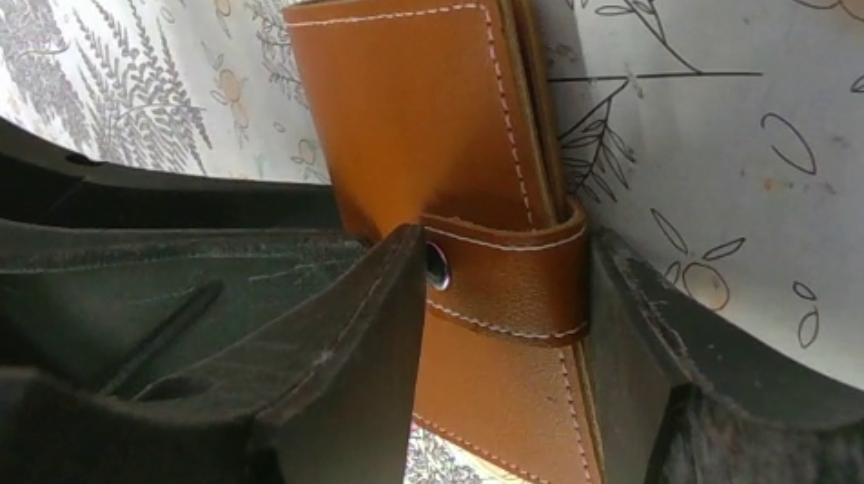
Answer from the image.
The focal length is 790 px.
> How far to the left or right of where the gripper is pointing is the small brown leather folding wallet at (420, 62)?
1.6 centimetres to the left
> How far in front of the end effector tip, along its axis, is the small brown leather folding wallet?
2.4 centimetres
